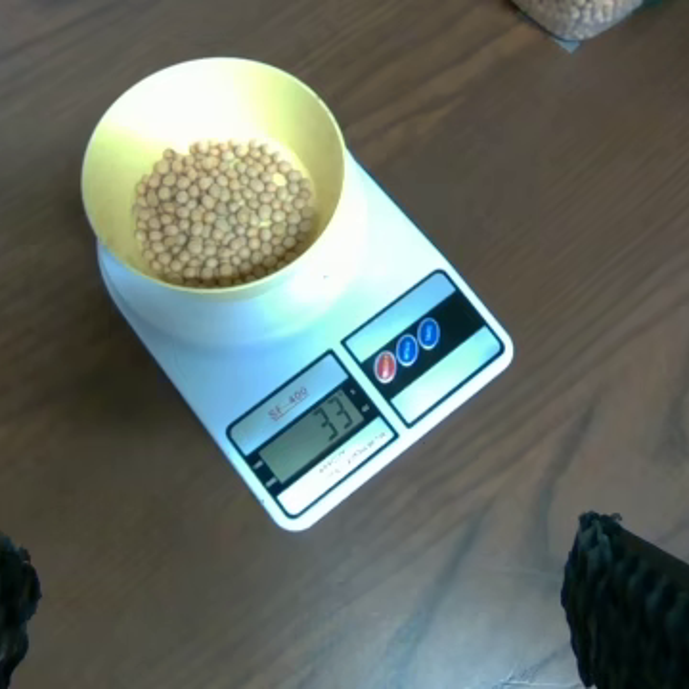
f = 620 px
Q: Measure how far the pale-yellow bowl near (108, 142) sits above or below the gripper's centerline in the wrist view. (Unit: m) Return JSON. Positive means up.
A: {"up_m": 0.030}
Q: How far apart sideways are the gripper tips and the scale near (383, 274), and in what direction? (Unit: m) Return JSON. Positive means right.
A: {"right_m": 0.045}
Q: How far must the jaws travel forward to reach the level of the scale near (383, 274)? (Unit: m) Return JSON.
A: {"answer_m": 0.240}
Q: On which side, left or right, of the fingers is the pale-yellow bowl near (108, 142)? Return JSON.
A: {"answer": "left"}
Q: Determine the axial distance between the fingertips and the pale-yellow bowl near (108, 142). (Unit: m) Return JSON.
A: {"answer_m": 0.229}
